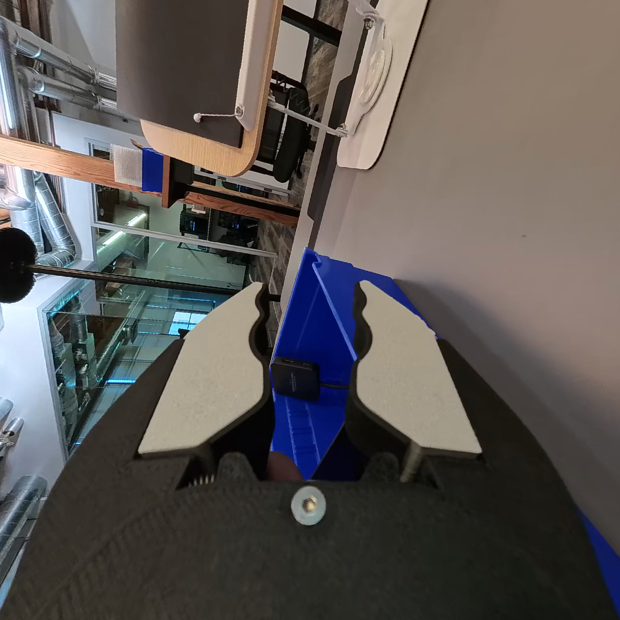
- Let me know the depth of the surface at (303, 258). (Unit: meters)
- 0.289 m.
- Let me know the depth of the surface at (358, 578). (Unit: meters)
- 0.041 m.
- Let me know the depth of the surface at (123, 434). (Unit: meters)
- 0.065 m.
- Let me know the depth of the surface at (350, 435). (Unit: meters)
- 0.077 m.
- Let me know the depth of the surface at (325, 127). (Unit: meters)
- 0.416 m.
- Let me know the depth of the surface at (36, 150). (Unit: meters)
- 2.156 m.
